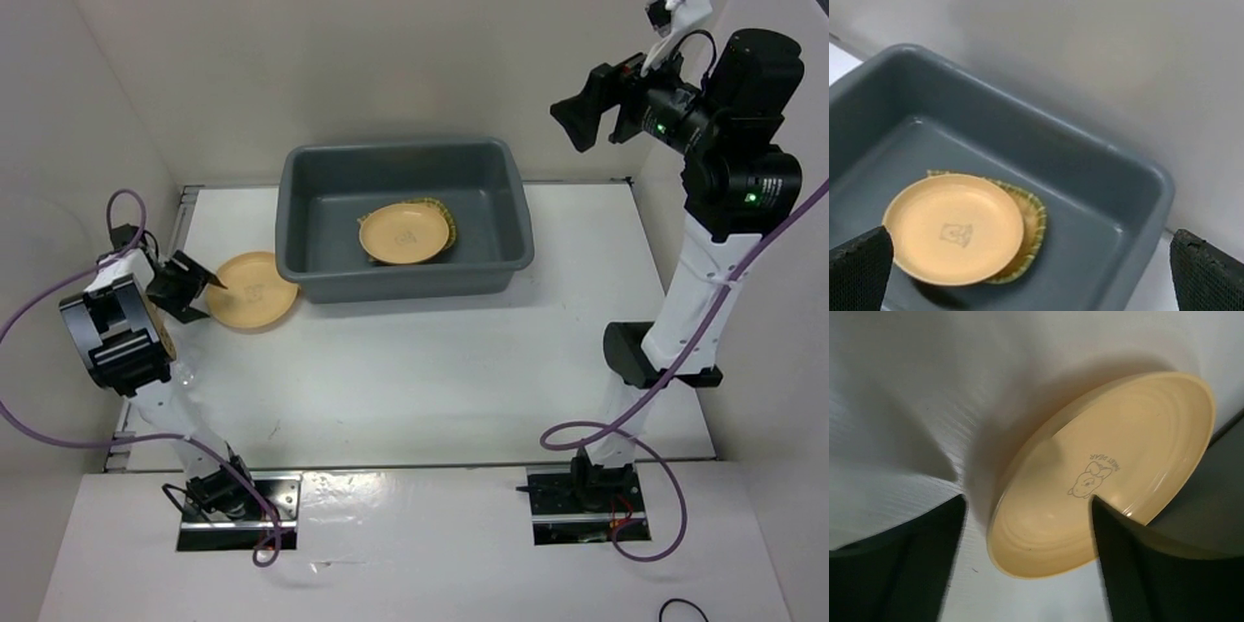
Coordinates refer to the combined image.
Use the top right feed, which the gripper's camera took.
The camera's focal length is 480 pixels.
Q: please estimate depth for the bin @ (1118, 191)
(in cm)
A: 71.3 cm
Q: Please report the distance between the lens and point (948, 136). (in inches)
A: 33.7 in
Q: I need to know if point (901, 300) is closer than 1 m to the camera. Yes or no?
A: Yes
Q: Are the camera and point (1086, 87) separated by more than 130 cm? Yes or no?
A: No
